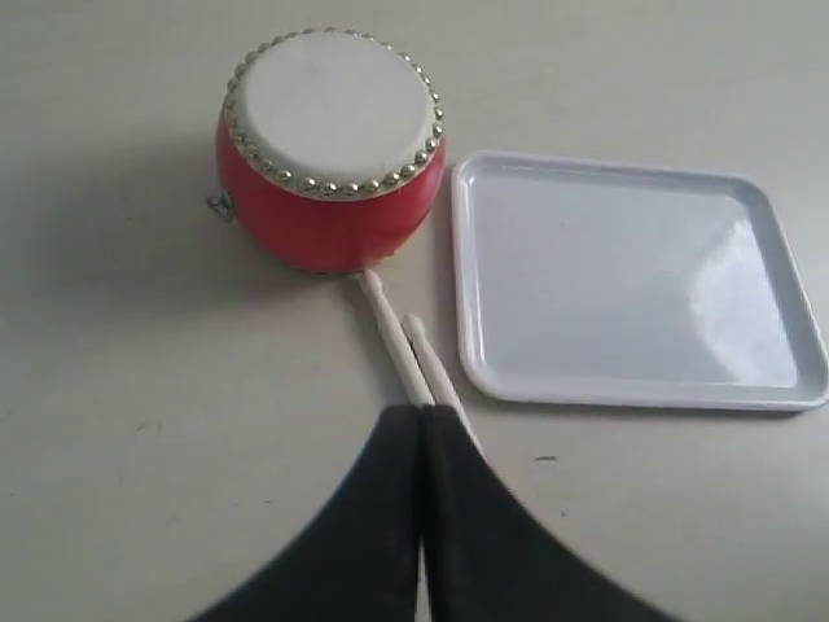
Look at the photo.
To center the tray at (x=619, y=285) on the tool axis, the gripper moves 6 inches right and 4 inches down.
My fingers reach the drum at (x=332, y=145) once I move 2 inches left, 1 inch up and 10 inches forward.
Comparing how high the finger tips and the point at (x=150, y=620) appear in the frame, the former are higher.
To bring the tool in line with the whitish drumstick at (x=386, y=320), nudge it left.
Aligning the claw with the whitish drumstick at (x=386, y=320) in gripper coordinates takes 1 inch left and 4 inches down.
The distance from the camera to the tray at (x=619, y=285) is 18 inches.
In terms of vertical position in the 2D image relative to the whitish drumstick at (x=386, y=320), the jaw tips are further down.
